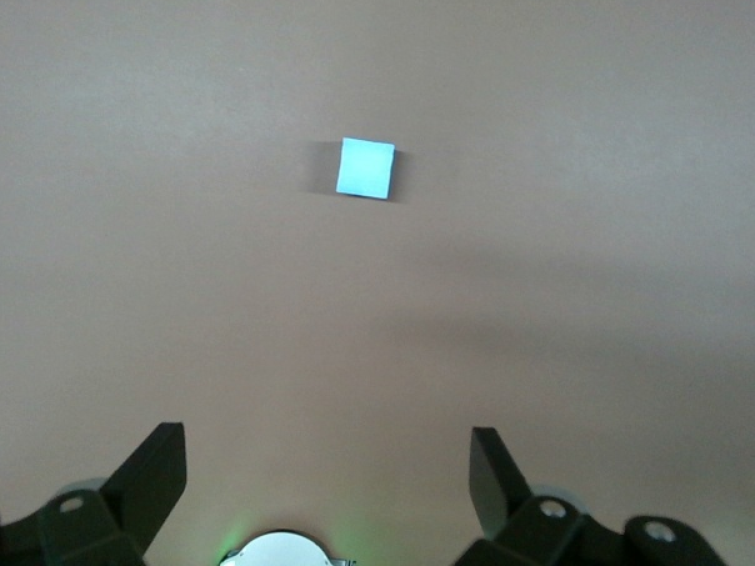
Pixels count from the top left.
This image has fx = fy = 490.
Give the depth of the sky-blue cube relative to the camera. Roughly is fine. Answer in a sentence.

I'd say 55 cm.

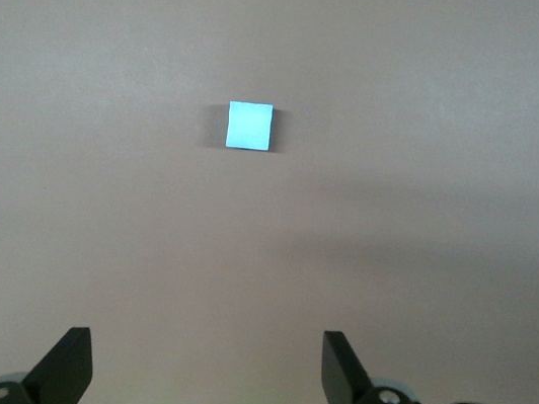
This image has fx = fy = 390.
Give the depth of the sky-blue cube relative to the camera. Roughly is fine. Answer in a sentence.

I'd say 54 cm.

